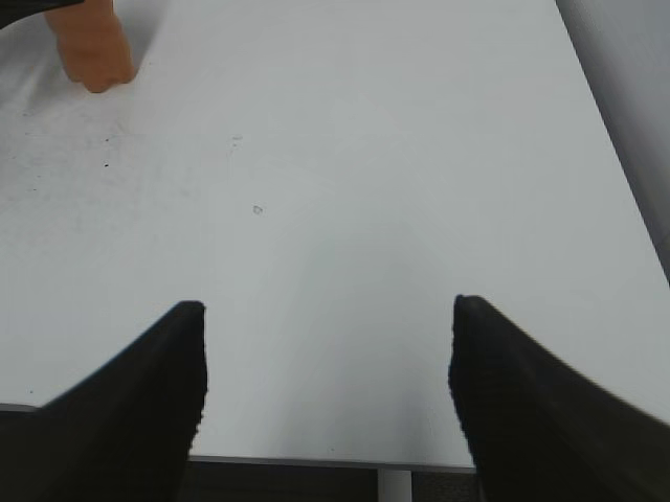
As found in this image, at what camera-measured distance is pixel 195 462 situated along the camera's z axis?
1.042 feet

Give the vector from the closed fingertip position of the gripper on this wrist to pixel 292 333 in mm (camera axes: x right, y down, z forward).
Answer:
(-30, 45, 236)

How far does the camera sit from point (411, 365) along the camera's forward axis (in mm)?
350

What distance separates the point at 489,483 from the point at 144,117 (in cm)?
45.0

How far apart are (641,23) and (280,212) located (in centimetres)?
43.1

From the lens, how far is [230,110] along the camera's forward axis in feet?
1.583

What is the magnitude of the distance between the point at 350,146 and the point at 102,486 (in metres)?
0.416

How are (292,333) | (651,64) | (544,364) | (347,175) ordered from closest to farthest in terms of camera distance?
(544,364) → (292,333) → (347,175) → (651,64)

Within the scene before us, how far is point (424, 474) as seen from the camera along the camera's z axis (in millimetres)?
330

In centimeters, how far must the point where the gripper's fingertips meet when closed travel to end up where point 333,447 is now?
22.2

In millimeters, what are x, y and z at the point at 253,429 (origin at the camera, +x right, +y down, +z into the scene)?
(-52, 122, 319)

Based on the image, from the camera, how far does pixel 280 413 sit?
326 mm

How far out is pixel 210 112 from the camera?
1.575 ft

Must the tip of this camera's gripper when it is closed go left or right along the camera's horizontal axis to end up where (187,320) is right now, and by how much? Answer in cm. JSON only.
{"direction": "left", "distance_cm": 2.9}

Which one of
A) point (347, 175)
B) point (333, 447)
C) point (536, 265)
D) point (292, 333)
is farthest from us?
point (347, 175)

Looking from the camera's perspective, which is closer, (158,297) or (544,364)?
(544,364)

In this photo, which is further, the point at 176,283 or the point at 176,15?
the point at 176,15

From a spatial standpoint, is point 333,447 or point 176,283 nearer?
point 333,447

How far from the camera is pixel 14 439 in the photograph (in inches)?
2.69

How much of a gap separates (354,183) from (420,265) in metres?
0.094

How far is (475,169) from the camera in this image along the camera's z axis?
458 mm

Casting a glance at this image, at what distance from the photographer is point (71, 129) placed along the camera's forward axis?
455 mm

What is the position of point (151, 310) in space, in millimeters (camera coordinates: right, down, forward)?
(-130, 55, 360)

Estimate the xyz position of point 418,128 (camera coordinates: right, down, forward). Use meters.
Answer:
(0.076, -0.098, 0.486)

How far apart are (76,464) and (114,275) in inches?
13.29

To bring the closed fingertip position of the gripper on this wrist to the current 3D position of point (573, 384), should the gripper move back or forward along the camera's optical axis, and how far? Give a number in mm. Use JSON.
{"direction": "back", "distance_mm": 39}

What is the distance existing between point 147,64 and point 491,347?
508mm
